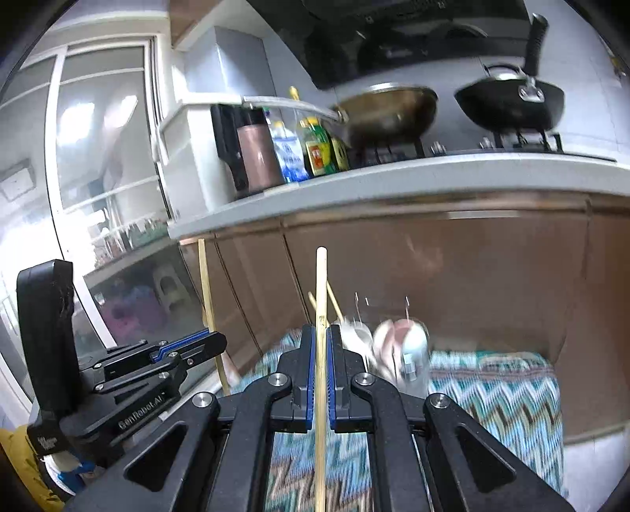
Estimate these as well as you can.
Depth estimate for the spot at pixel (121, 291), please.
78.0 centimetres
Depth estimate for the spot at pixel (276, 93), please.
91.5 centimetres
Depth estimate for the spot at pixel (423, 264), please.
36.4 centimetres
Depth estimate for the spot at pixel (121, 276), please.
77.8 centimetres
Depth estimate for the spot at pixel (189, 200), please.
62.9 centimetres
